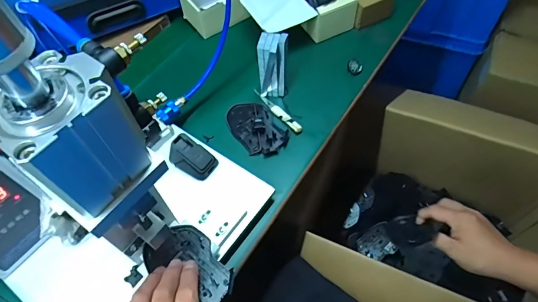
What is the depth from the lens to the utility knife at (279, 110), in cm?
60.9
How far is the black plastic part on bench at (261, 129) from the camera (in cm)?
59.2
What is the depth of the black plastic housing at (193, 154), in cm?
52.2
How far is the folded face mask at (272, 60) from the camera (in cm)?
59.3
